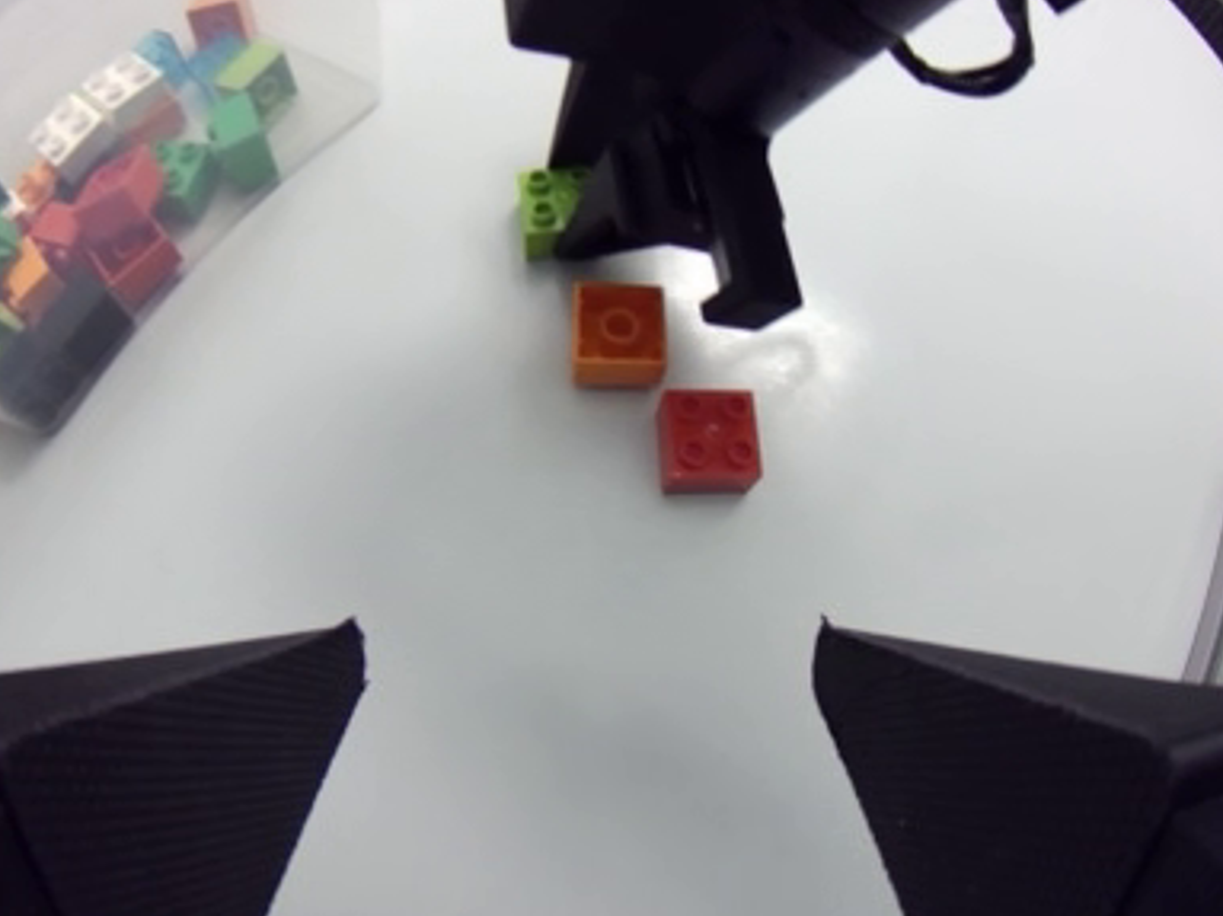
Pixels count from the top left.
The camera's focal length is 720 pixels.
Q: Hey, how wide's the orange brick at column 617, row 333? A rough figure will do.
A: 3 cm
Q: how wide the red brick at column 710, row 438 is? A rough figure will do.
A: 3 cm
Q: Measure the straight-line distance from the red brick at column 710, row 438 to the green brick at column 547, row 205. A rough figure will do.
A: 11 cm
